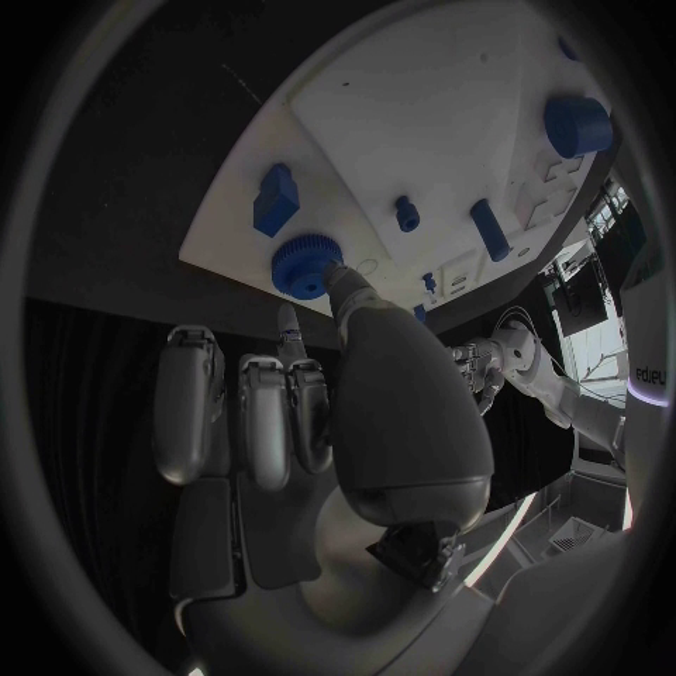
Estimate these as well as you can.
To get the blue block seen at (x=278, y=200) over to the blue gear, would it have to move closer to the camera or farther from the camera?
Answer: farther
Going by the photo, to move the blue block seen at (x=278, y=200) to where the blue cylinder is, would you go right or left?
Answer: right
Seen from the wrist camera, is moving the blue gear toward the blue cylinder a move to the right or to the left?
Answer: right
